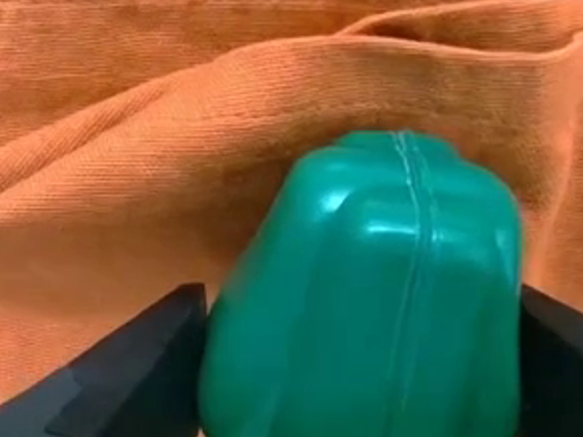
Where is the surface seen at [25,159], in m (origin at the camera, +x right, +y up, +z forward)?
(-0.043, 0.010, 0.104)

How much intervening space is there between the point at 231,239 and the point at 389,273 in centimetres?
3.5

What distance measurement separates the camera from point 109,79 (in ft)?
0.348

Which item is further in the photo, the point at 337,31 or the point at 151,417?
the point at 337,31

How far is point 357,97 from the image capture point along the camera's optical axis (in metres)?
0.091

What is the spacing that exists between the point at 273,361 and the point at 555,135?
0.177 ft

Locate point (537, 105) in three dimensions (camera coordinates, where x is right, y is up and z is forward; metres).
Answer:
(0.036, 0.017, 0.094)

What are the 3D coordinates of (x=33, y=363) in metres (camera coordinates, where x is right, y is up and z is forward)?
(-0.046, -0.026, 0.117)

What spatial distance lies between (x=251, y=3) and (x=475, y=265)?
5.2 cm

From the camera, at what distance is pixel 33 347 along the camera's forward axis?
116mm

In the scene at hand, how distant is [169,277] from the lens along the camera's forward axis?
113mm

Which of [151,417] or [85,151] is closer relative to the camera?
[151,417]

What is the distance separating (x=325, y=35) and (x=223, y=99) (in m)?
0.017

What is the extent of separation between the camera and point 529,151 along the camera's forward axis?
0.321ft

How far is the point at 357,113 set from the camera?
0.302ft

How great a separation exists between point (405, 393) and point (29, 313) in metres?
0.068

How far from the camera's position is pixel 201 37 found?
0.103 metres

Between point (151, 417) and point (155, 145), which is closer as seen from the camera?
point (151, 417)

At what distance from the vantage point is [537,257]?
11.3 centimetres

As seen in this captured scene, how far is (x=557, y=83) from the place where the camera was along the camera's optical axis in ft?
0.305

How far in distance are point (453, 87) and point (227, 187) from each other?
0.036 meters
